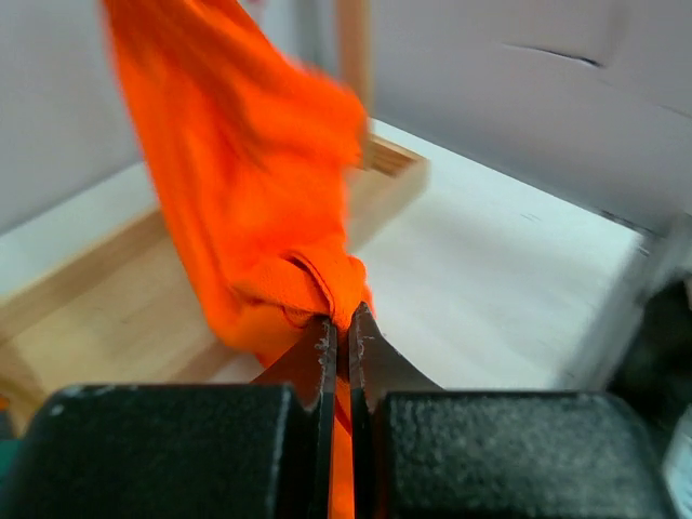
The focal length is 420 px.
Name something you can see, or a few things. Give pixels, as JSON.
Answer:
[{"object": "orange shorts", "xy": [249, 195]}]

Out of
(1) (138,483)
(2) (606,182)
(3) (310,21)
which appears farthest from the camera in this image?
(3) (310,21)

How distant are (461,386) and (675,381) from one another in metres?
0.182

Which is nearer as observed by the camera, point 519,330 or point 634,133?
point 519,330

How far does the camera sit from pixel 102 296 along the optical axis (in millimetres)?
520

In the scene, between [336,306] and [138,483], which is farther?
[336,306]

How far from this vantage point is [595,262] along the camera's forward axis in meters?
0.546

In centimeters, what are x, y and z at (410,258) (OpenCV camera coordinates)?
(8.0, 0.1, 55.7)

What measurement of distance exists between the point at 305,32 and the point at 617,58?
595mm

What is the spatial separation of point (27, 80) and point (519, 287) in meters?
0.692

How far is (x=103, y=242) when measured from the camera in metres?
0.534

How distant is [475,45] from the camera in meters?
0.649

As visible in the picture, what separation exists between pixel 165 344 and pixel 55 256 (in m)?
0.247

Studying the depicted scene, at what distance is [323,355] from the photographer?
9.4cm

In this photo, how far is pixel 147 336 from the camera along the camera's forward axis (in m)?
0.479

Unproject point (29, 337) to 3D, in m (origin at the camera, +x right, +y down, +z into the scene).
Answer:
(-0.372, 0.094, 0.483)

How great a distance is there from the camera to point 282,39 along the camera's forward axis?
33.37 inches

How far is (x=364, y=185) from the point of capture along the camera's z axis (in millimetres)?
644
